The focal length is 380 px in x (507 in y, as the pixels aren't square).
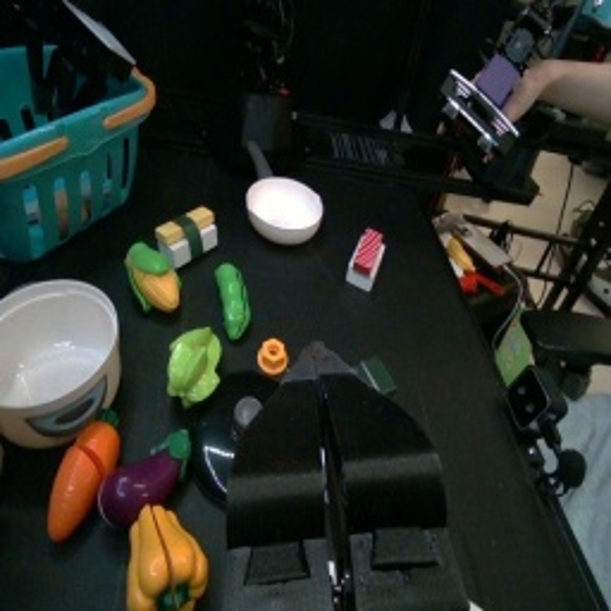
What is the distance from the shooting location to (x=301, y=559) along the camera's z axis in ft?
0.205

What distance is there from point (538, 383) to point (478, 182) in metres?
0.495

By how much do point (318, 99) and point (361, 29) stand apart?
0.142m

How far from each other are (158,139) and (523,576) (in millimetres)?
753

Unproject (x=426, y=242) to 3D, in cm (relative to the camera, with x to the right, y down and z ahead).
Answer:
(21.3, -8.8, 66.7)

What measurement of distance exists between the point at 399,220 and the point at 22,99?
0.615 meters

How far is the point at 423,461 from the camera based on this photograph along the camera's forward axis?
0.221ft

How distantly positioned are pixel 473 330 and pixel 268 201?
35.8 centimetres

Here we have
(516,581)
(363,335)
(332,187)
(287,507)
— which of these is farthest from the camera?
(332,187)

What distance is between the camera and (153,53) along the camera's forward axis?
0.793 metres

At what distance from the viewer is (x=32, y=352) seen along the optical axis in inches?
15.16

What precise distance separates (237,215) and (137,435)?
331 millimetres

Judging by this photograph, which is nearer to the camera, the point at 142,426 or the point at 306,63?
the point at 142,426

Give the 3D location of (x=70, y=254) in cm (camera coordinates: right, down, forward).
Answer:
(-32.0, -5.5, 50.3)

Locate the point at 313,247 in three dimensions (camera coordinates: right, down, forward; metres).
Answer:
(0.011, -0.074, 0.605)

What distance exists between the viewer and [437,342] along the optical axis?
51.9 cm

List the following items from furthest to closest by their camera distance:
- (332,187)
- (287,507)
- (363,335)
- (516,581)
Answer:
(332,187) → (363,335) → (516,581) → (287,507)

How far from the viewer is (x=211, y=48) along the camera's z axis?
801 millimetres

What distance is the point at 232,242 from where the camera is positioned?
1.896 ft

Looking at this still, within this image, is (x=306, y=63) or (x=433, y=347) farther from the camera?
(x=306, y=63)

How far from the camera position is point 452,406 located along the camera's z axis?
455mm

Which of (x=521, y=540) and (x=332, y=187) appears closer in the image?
(x=521, y=540)

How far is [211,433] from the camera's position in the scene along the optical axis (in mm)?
364
